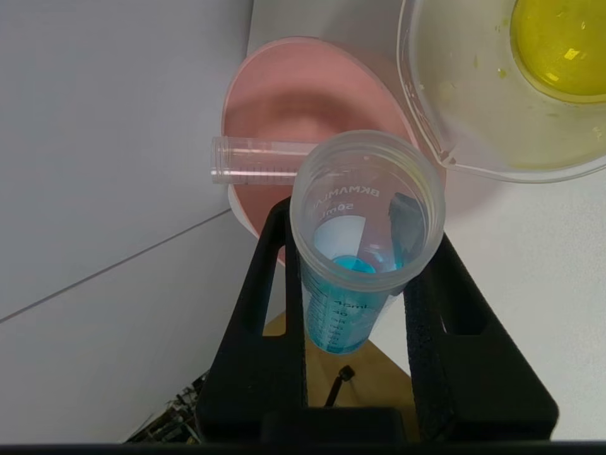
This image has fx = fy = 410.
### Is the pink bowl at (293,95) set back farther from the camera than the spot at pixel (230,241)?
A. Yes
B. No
B

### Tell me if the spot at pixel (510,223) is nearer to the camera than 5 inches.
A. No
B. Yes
A

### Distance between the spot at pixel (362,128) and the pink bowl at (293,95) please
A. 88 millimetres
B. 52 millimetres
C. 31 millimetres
B

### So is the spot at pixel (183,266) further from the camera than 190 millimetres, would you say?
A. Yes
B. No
A

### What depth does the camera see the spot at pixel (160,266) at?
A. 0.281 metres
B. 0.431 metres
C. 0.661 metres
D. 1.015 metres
B

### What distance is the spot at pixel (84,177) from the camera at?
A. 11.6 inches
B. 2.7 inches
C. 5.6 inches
A

